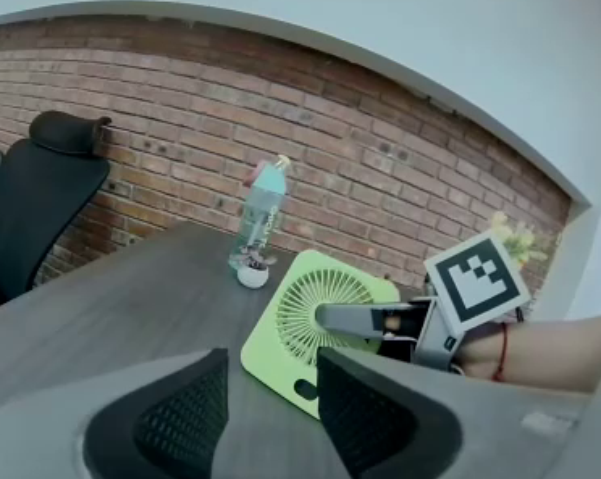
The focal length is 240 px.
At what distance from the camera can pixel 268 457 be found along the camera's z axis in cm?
17.4

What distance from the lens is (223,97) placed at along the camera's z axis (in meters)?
0.71

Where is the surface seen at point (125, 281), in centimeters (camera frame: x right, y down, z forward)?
(-28.0, 7.0, 33.4)

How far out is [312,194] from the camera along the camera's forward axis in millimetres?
812

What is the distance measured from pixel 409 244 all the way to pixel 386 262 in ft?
0.36

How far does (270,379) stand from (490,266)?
0.24 meters

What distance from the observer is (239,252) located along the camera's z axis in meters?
0.49

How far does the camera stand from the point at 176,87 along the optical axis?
68.9 centimetres

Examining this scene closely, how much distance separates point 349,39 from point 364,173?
42.7 cm

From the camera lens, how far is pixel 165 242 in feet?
1.77

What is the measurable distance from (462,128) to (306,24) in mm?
677

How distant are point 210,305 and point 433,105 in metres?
0.96

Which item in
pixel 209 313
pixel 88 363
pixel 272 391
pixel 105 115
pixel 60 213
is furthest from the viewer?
pixel 105 115

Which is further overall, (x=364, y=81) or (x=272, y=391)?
(x=364, y=81)

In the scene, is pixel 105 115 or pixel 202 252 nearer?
pixel 202 252

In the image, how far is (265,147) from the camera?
765 mm

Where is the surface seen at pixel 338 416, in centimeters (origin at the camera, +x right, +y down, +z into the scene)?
(1.8, 8.0, 9.7)

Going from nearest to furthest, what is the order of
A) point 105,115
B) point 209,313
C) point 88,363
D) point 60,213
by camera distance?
point 88,363 < point 209,313 < point 60,213 < point 105,115

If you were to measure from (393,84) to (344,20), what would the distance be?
0.28 m

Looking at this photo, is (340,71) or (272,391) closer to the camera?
(272,391)

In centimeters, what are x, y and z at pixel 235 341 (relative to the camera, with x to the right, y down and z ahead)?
(-8.8, 14.1, 31.5)

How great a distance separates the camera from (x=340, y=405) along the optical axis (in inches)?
3.77

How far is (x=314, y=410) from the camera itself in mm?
231
